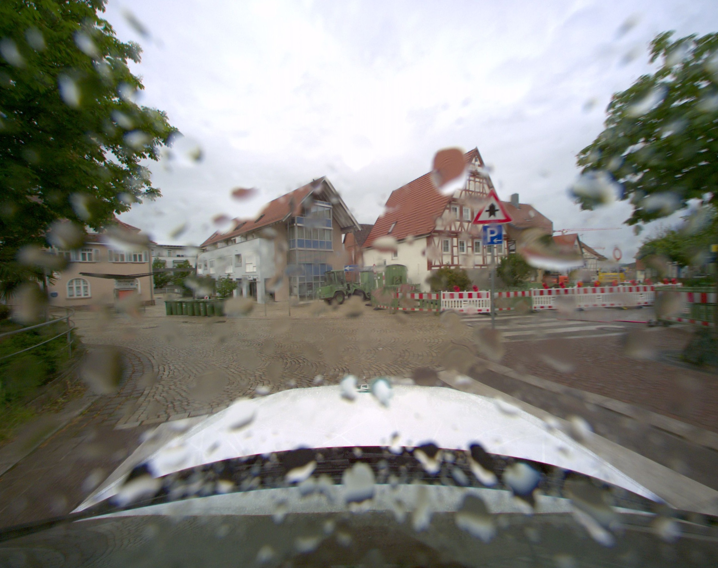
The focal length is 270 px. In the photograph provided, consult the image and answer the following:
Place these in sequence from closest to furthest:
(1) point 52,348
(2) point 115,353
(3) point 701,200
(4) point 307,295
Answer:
(1) point 52,348 → (3) point 701,200 → (2) point 115,353 → (4) point 307,295

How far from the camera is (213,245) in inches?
1876

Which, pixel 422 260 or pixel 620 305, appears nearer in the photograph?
pixel 620 305

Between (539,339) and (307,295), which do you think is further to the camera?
(307,295)

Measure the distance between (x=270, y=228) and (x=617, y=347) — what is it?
3204cm

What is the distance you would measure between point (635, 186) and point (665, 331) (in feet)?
14.6

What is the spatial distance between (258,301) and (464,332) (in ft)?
89.7

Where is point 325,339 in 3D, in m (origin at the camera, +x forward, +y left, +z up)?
(8.20, 1.19, -1.71)

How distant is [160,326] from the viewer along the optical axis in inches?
558

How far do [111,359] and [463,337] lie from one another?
8853 millimetres

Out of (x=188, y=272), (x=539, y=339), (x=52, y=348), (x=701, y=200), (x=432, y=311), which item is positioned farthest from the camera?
(x=188, y=272)

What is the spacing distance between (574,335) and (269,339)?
345 inches

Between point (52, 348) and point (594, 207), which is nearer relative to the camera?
point (52, 348)

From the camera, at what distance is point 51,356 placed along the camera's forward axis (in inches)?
160

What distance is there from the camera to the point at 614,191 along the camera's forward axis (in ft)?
18.1

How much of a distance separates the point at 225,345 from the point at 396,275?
14743mm

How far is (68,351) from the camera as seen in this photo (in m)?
4.50

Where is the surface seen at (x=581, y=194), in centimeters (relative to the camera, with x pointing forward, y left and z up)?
(536, -435, 174)

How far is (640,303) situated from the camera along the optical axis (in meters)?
12.4

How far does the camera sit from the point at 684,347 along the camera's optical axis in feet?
15.7

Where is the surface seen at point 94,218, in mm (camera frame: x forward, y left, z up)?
(8433, 8448, 1962)

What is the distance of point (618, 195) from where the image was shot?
5405 millimetres

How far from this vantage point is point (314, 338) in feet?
27.9
